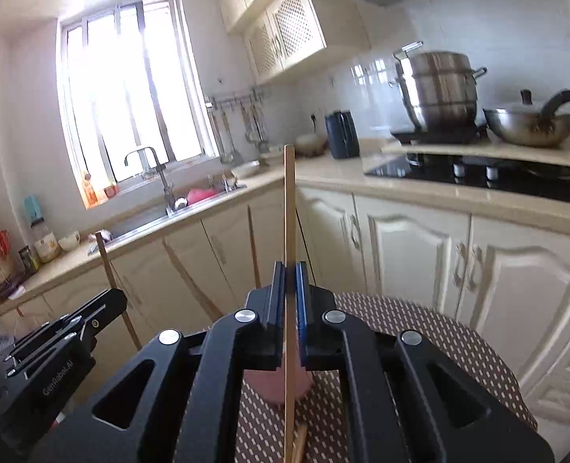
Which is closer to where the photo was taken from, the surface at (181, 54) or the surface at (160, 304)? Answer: The surface at (160, 304).
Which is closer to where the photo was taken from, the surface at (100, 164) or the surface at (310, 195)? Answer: The surface at (310, 195).
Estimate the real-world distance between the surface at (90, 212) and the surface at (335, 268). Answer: 1.452 metres.
